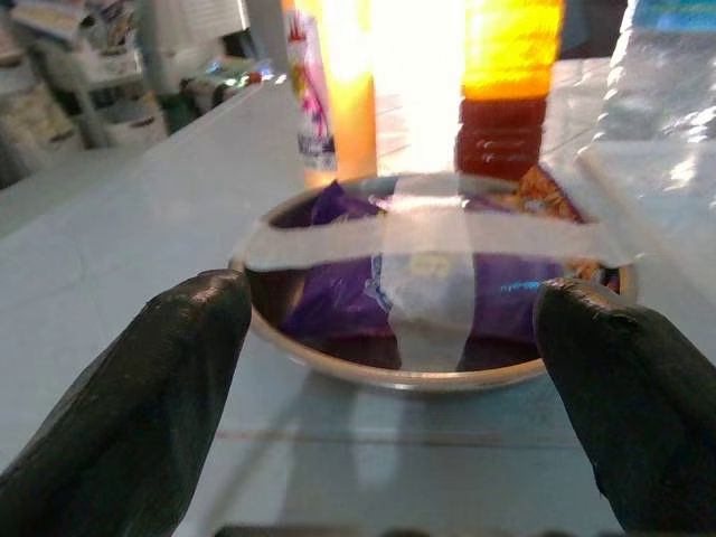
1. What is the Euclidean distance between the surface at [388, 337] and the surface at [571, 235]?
About 0.084 m apart.
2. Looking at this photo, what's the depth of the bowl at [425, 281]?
Around 0.167 m.
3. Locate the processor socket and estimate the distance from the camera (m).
The camera can't see the processor socket from here.
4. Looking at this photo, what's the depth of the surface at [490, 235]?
0.180 m or so.
